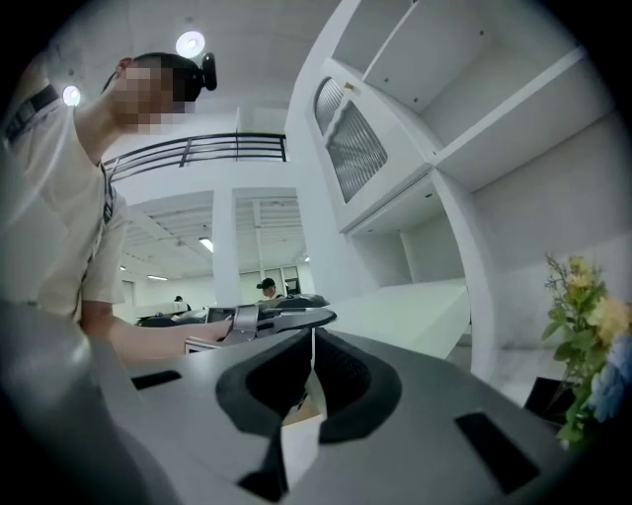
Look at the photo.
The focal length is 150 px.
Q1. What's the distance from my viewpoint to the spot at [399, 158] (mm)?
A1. Close to 211mm.

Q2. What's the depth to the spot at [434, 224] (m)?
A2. It's roughly 0.368m from the lens.

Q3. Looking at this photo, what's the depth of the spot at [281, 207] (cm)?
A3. Estimated at 244.0cm.

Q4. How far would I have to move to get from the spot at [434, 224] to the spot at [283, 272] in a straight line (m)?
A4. 4.947m

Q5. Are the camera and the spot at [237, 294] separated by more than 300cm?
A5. no

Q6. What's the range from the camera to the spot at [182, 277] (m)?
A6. About 3.712m from the camera.

